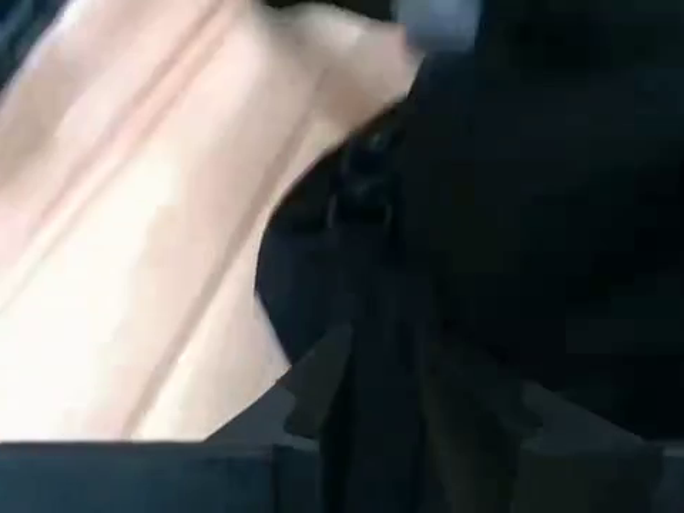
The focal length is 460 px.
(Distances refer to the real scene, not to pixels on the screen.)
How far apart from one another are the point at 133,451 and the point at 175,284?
177 millimetres

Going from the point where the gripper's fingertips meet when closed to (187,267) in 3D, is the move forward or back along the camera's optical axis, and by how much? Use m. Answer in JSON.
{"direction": "forward", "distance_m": 0.094}

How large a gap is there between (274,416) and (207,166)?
6.85 inches

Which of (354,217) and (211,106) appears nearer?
(354,217)

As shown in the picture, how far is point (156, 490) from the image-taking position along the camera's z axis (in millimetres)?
35

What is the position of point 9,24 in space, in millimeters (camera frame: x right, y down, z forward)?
(-162, -113, 222)

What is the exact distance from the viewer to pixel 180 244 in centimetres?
20.6

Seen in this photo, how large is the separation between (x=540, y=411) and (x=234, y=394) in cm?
15.1

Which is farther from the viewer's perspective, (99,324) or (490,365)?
(99,324)

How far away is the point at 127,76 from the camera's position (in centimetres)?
22.5

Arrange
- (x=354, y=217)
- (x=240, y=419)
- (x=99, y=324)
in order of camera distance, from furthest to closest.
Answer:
1. (x=99, y=324)
2. (x=354, y=217)
3. (x=240, y=419)

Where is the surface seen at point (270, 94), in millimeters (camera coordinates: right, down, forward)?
(-35, -79, 225)

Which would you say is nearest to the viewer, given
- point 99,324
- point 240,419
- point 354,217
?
point 240,419

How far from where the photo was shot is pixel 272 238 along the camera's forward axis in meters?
0.18

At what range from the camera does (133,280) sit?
20.1 centimetres

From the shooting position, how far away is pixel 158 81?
22.5 cm

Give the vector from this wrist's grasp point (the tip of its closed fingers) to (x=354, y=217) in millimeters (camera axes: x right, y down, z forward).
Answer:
(-6, -33, 47)

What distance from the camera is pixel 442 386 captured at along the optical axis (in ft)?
0.28

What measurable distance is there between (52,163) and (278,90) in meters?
0.11

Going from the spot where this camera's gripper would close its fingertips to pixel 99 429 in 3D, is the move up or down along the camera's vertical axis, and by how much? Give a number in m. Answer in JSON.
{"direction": "down", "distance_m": 0.051}

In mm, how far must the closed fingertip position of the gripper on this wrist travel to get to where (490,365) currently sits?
33

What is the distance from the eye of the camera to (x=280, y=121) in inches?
8.73

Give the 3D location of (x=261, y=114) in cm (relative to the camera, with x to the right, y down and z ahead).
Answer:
(-3.9, -6.8, 22.2)

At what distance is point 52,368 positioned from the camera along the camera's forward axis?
19.1 centimetres

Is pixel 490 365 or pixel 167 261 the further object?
pixel 167 261

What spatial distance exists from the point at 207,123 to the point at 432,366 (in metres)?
0.17

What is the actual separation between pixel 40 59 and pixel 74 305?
0.416 ft
